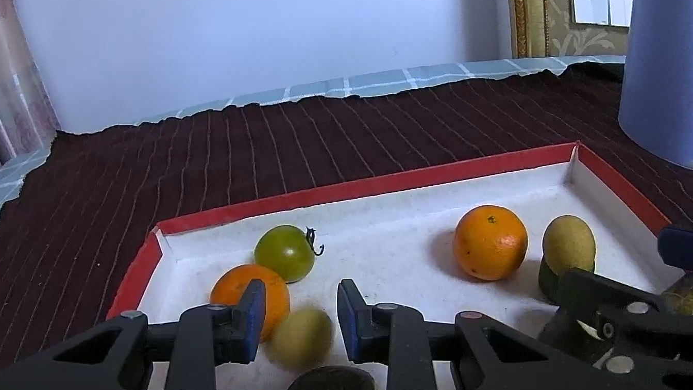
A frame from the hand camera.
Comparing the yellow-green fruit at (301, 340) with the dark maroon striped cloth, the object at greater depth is the dark maroon striped cloth.
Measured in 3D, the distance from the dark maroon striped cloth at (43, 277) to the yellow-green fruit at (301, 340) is 0.256 m.
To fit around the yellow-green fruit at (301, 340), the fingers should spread 0.027 m.
